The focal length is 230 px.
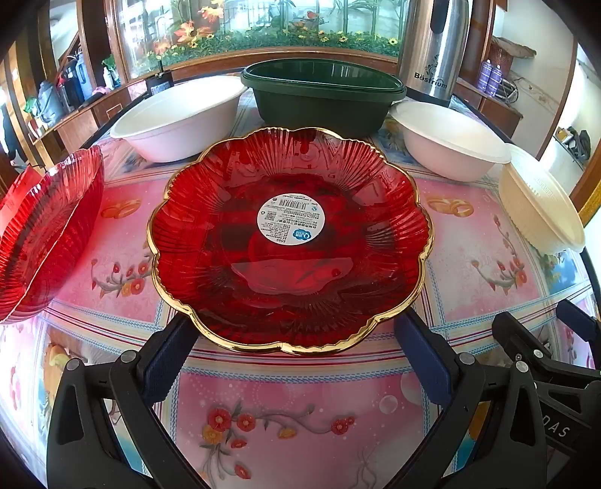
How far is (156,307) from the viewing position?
11.2 cm

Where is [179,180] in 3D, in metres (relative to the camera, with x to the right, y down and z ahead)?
(-0.078, -0.043, 0.135)

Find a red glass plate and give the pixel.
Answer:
[289,271]

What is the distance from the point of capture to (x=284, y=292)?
11.9 centimetres

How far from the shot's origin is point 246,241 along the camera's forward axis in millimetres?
137

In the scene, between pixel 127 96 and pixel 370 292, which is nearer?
pixel 370 292

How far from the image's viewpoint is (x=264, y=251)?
0.133 metres

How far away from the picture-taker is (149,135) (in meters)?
0.136

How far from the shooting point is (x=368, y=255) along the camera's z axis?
13.1 centimetres

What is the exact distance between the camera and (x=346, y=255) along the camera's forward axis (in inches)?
5.19

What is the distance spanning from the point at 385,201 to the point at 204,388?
0.488ft

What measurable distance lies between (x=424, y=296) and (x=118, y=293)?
0.191 metres

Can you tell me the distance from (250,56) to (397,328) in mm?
1195

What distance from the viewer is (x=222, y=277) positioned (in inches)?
4.82

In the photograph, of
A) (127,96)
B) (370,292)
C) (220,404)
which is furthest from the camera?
(127,96)

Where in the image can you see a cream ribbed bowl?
(541, 203)

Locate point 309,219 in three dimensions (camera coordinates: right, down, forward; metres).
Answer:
(0.007, -0.016, 0.146)

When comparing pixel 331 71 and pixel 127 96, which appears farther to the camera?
pixel 127 96

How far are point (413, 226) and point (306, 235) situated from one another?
6.4cm

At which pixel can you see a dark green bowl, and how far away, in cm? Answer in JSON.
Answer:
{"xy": [323, 98], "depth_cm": 14.8}
